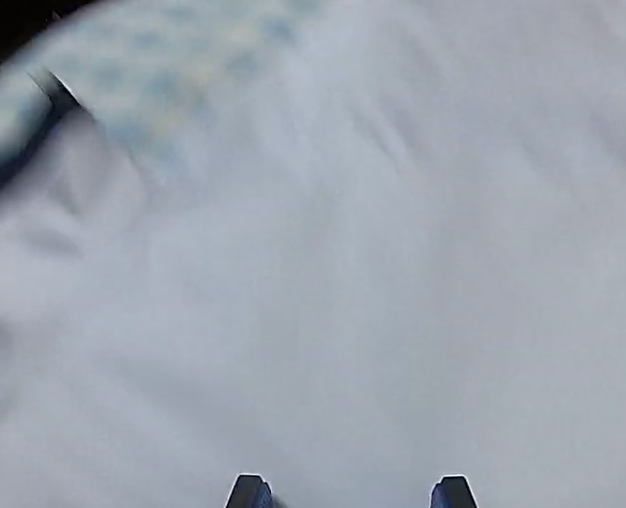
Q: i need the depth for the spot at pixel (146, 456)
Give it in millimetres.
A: 129 millimetres.
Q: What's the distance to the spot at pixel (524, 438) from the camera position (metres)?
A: 0.118 metres.
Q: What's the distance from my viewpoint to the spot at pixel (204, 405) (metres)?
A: 0.135 metres.
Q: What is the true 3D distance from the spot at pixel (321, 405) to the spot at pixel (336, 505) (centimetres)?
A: 2.4 centimetres.
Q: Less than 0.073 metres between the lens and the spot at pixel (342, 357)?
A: No.
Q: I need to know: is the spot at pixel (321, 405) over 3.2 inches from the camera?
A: Yes.
